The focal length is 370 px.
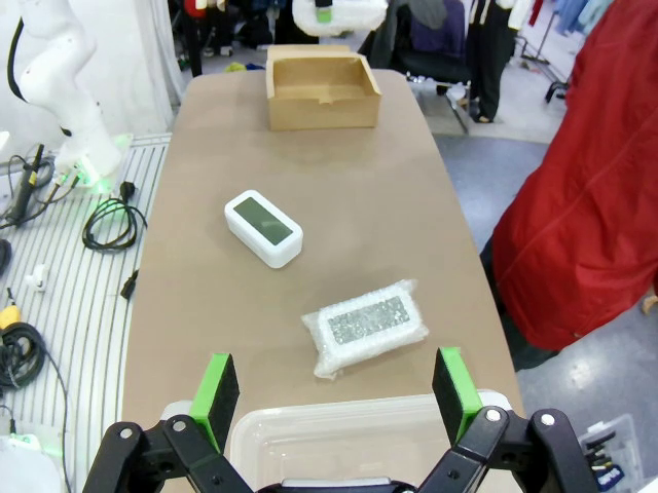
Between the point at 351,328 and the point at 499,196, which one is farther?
the point at 499,196

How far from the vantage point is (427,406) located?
1.340 feet

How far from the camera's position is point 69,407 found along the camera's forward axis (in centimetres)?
55.6

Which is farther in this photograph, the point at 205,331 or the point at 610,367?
the point at 610,367

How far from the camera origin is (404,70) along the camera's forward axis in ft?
6.659

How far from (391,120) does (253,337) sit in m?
0.594

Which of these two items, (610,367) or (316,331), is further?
(610,367)

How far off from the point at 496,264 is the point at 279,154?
0.525m

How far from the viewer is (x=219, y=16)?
2.408 metres

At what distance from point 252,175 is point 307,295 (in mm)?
284

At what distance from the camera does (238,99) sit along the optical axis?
2.827 ft

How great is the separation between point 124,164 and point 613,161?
1103 mm

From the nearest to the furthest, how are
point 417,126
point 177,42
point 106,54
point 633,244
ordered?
point 633,244
point 417,126
point 106,54
point 177,42

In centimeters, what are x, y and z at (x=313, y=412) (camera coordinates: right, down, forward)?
(-1.8, 17.4, 38.9)

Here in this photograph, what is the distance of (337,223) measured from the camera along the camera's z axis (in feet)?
2.165

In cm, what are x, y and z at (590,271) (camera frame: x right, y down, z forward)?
(44.7, 2.9, 53.0)

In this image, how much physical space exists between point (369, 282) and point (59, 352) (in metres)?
0.644

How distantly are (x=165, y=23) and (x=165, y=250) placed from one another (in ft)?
6.246

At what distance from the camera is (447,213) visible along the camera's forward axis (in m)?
0.691

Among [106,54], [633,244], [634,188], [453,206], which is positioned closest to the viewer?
[634,188]

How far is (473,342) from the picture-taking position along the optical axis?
54.7cm

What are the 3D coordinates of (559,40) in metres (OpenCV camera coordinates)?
(3.088, -2.874, 3.731)

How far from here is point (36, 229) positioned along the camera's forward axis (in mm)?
771
